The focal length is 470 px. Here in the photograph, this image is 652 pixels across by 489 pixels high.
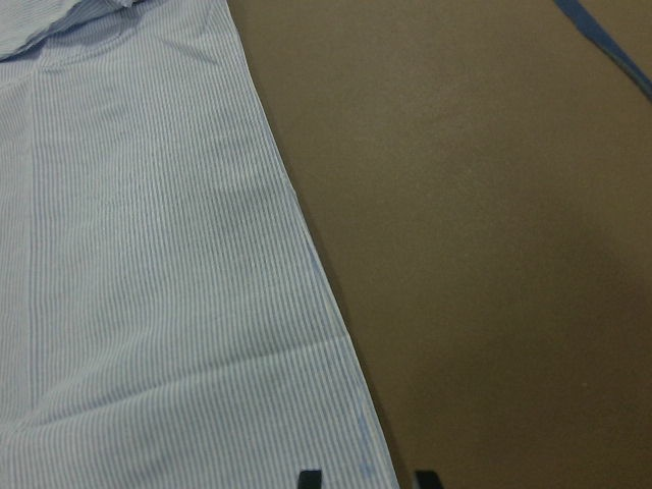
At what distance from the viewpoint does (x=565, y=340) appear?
0.591 ft

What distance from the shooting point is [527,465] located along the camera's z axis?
16.6 centimetres

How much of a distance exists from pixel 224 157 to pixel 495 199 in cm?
14.4

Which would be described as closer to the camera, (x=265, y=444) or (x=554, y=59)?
(x=265, y=444)

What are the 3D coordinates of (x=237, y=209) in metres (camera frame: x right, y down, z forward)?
(-0.046, -0.017, 0.243)

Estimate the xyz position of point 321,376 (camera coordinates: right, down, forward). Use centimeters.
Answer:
(-0.2, 5.6, 19.8)

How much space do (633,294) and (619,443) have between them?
5.5cm

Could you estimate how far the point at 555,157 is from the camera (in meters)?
0.21

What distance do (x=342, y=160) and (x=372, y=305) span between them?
79 millimetres

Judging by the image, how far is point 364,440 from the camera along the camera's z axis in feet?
0.60

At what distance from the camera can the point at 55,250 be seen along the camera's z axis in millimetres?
265

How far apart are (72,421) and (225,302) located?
87mm

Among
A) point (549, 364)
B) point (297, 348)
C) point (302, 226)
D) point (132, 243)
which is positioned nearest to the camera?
point (549, 364)

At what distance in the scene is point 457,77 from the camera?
24.5 centimetres

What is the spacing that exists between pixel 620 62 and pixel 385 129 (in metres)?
0.12

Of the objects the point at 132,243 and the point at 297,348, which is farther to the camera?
the point at 132,243

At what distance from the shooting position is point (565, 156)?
0.21 metres

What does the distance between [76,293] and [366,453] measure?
0.564ft

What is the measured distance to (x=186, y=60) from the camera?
303mm

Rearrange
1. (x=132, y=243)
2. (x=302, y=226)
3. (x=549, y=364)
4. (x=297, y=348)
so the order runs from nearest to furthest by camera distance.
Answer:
(x=549, y=364) → (x=297, y=348) → (x=302, y=226) → (x=132, y=243)

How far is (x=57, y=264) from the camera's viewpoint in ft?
0.85

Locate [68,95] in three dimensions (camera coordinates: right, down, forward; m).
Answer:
(-0.174, -0.099, 0.316)

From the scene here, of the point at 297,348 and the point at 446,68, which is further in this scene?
the point at 446,68
